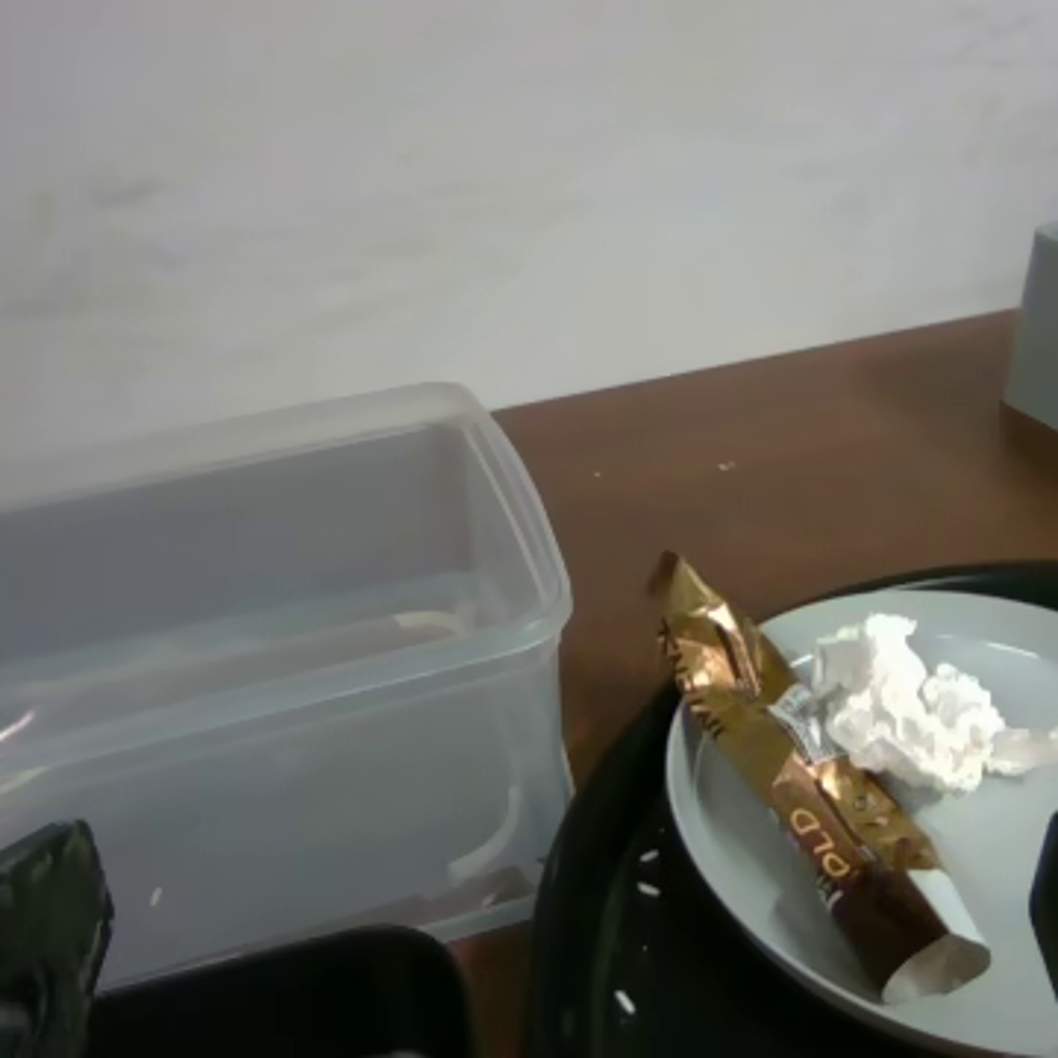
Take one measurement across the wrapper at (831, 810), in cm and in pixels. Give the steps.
True span: about 16.3 cm
Edge pixels: (663, 567), (954, 988)
Span in the image = sqrt((954 - 663)^2 + (988 - 567)^2) = 512 px
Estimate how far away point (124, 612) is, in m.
0.409
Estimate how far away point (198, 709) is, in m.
0.230
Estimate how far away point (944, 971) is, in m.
0.245
